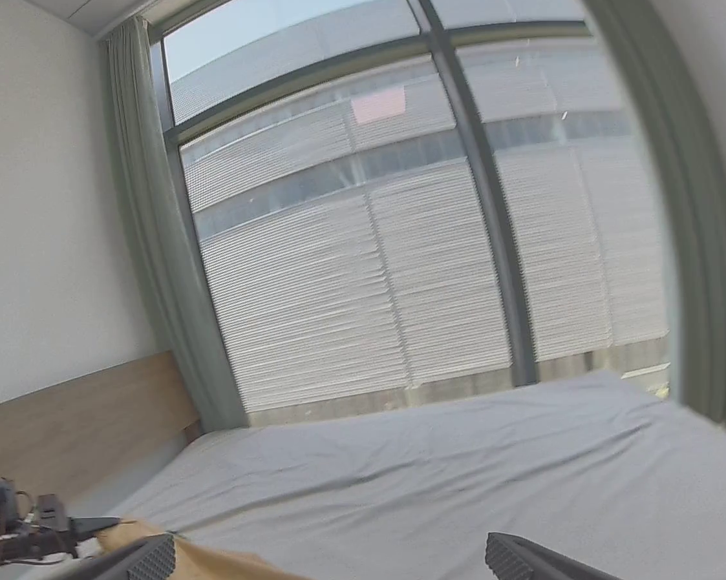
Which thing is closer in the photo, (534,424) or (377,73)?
(534,424)

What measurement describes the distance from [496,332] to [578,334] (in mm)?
356

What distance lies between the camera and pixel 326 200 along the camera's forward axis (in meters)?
1.59

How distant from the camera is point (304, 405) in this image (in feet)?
5.19

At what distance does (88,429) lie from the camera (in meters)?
0.92

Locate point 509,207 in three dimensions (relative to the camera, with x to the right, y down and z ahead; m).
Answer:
(0.606, -0.359, 1.374)

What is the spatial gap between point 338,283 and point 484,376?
801 millimetres

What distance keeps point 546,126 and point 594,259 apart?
59.7 cm

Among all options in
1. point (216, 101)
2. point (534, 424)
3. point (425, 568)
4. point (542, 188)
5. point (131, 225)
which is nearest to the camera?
point (425, 568)

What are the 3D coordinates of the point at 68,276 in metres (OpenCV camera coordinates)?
(-1.228, -0.126, 1.127)

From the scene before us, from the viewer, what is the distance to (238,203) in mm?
1657

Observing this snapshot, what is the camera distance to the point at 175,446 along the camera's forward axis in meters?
1.35

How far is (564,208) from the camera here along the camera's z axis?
133.8 cm

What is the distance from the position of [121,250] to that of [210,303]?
1.859 ft

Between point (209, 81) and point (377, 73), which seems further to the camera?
point (209, 81)

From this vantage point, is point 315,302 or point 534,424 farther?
point 315,302

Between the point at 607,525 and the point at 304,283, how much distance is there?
143.7 centimetres

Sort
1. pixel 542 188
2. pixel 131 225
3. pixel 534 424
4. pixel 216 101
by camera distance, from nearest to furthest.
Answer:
pixel 534 424
pixel 542 188
pixel 131 225
pixel 216 101

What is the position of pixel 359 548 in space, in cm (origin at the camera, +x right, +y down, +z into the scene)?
(0.2, 51.0, 54.6)

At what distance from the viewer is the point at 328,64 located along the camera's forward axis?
4.989 ft

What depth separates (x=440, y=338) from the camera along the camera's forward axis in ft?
4.96

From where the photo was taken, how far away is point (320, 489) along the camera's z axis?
2.653 ft

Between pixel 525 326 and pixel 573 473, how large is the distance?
768 millimetres
